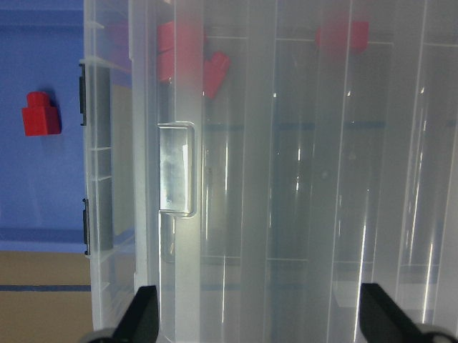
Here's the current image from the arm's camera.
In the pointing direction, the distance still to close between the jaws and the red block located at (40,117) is 28.1cm.
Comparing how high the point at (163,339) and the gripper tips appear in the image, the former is lower.
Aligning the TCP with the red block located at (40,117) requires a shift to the left.
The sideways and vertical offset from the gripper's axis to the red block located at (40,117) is 26.2cm left and 9.8cm up.
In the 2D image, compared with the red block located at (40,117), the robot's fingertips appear lower.
